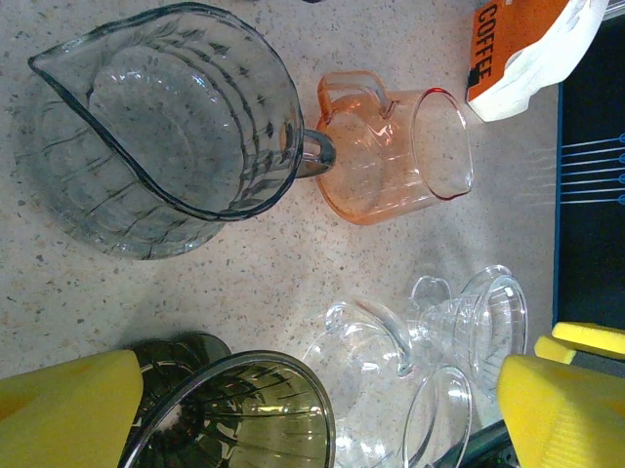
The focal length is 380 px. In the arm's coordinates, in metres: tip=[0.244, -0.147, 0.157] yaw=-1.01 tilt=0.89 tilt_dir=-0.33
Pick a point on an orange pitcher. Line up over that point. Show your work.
Orange pitcher: at (395, 157)
Spot straight below the gripper: (126, 305)
Error right in the image ~ 0.137 m
Error up in the image ~ 0.089 m
Image right, in the arm's axes = (cos(yaw), sin(yaw)) = (cos(-1.01), sin(-1.01)) = (0.532, -0.847)
Image up, in the arm's axes = (-sin(yaw), cos(yaw)) = (0.847, 0.532)
Move = error right * image right + error up * image up = 0.137 * (0.532, -0.847) + 0.089 * (0.847, 0.532) = (0.148, -0.069) m
New position = tip + move = (0.244, -0.147) + (0.148, -0.069) = (0.392, -0.216) m
Length of the move = sqrt(0.148**2 + (-0.069)**2) = 0.163 m
Already lined up (within 0.02 m)? 0.163 >= 0.02, so no
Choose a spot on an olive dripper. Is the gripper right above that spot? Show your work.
Olive dripper: at (235, 414)
Spot straight below the gripper: (126, 305)
Error right in the image ~ 0.048 m
Error up in the image ~ -0.061 m
Image right, in the arm's axes = (cos(yaw), sin(yaw)) = (cos(-1.01), sin(-1.01)) = (0.532, -0.847)
Image up, in the arm's axes = (-sin(yaw), cos(yaw)) = (0.847, 0.532)
Move = error right * image right + error up * image up = 0.048 * (0.532, -0.847) + (-0.061) * (0.847, 0.532) = (-0.026, -0.073) m
New position = tip + move = (0.244, -0.147) + (-0.026, -0.073) = (0.218, -0.220) m
Length of the move = sqrt((-0.026)**2 + (-0.073)**2) = 0.077 m
Lined up (within 0.02 m)? 0.077 >= 0.02, so no
